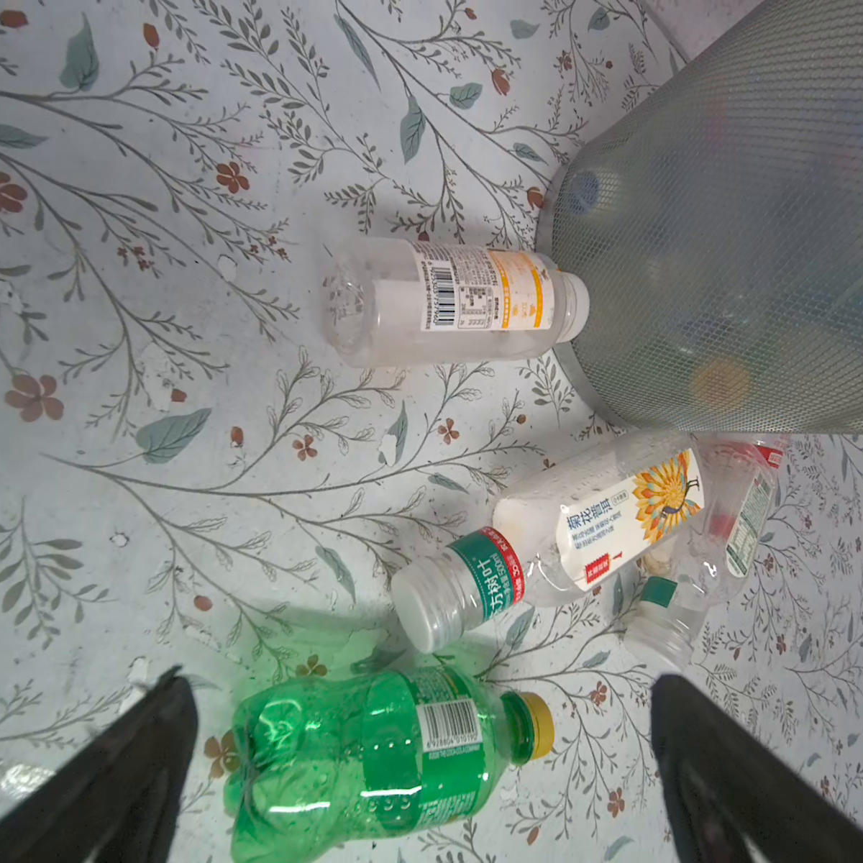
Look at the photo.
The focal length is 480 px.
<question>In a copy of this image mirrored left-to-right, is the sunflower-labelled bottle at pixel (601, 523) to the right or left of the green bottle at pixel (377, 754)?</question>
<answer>left</answer>
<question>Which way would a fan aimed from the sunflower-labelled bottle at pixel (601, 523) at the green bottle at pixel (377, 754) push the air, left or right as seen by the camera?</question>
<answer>left</answer>
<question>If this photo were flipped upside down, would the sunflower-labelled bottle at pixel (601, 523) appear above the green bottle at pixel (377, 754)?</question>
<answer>no</answer>
